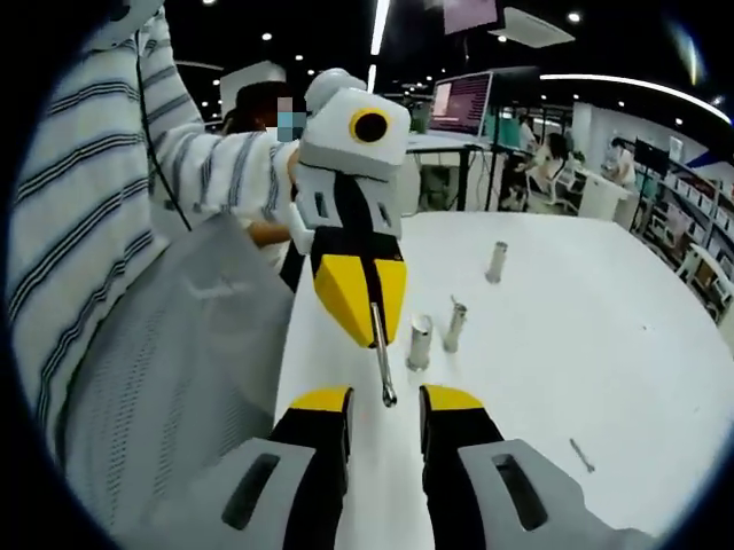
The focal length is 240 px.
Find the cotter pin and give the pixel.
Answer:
[381,359]

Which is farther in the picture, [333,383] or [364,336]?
[333,383]

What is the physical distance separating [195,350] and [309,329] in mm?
143

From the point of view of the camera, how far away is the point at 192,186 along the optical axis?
21.9cm

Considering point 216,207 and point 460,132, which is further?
point 460,132

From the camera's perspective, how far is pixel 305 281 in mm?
373

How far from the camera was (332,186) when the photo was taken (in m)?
0.155

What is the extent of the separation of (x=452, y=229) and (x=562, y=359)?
14.05 inches

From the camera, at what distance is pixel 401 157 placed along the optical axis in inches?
6.50

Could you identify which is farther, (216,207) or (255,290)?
(255,290)

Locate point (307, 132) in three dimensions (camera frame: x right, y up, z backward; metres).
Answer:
(-0.048, 0.101, -0.139)

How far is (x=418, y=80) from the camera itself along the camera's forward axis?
3807 millimetres

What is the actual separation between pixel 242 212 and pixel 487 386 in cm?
33.2

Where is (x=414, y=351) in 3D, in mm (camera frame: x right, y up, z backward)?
(35, -69, -226)

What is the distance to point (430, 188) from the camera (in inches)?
100.11

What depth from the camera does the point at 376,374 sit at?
23.9 cm

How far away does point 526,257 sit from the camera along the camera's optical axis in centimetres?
41.3
